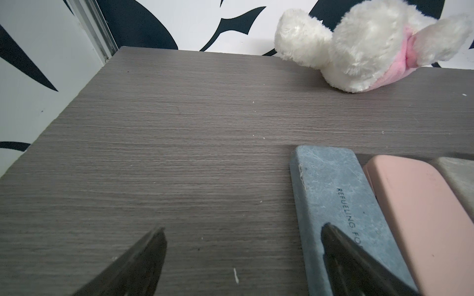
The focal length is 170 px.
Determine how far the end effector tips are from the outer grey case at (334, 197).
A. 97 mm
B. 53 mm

A

